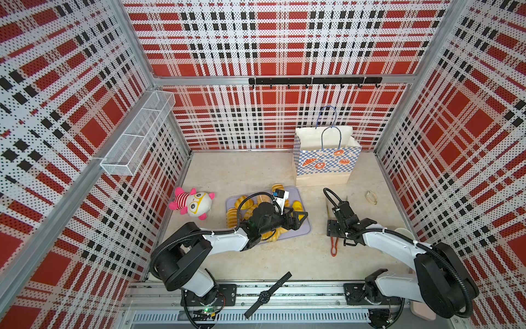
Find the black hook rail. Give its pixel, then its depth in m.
(288, 81), 0.891 m
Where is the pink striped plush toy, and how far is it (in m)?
(194, 203), 0.917 m
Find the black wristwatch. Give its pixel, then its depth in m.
(265, 296), 0.740 m
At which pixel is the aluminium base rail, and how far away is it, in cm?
(299, 305), 73.4 cm
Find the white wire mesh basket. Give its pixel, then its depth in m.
(124, 158), 0.692 m
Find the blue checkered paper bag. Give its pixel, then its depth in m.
(325, 153), 0.888 m
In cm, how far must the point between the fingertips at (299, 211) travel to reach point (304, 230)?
13.7
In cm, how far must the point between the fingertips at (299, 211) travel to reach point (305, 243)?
16.3
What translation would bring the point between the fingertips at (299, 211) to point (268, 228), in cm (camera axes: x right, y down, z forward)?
-12.3, 3.9, -10.4
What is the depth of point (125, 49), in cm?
77.2
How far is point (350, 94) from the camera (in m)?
1.001
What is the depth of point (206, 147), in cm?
127.2
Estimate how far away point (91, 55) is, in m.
0.628
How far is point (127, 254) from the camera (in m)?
0.763
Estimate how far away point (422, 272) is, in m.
0.434
